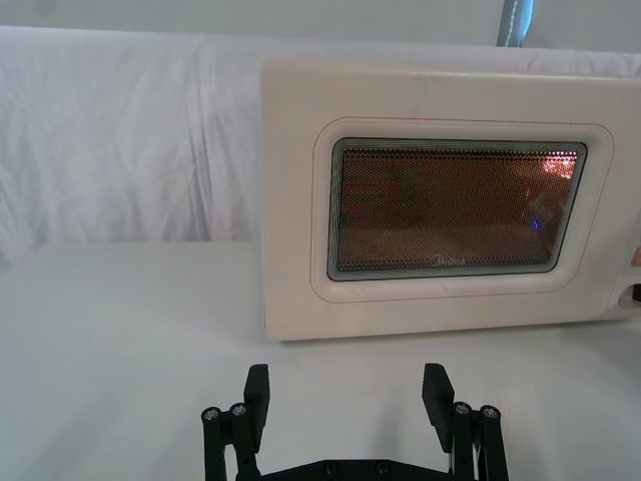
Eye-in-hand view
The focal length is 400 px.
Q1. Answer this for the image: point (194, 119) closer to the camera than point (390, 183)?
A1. No.

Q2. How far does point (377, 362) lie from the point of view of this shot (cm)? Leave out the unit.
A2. 36.1

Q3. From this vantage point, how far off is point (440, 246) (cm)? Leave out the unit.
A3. 36.0

